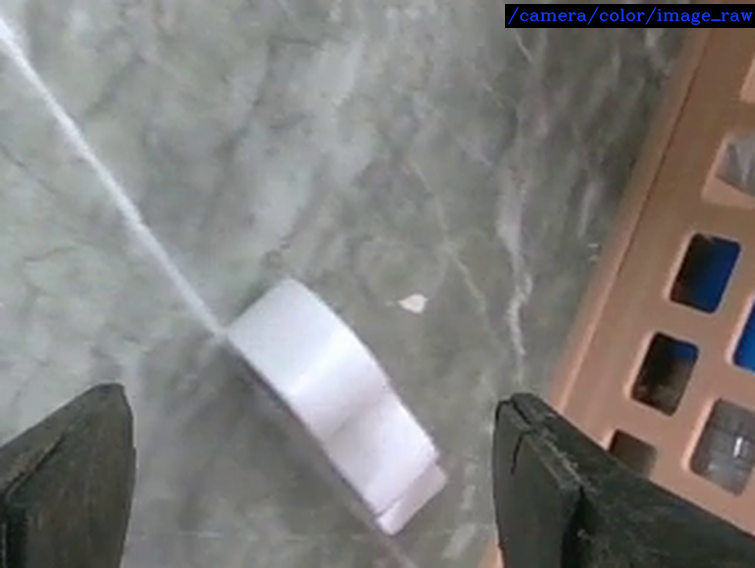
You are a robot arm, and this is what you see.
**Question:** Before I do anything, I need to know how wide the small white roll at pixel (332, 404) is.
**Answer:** 15 millimetres

